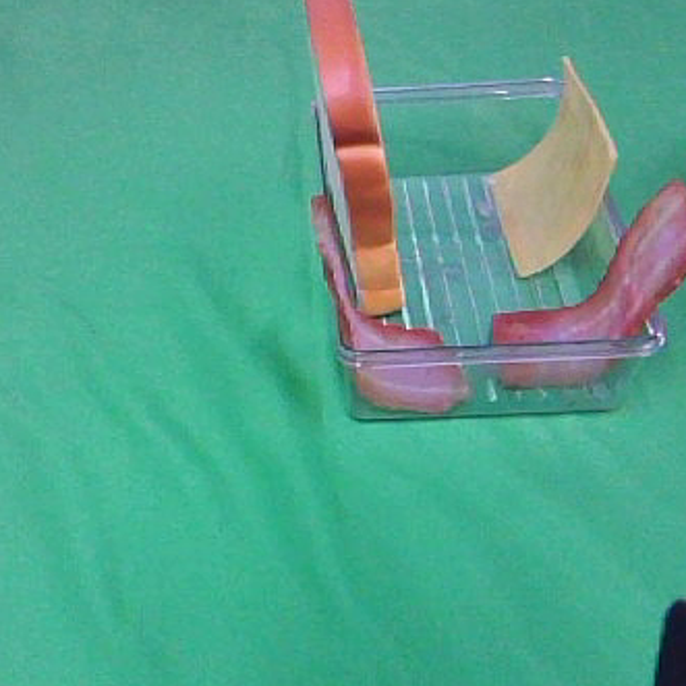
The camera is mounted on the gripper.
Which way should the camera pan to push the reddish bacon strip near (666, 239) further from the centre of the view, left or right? left
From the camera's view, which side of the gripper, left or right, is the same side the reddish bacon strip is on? right
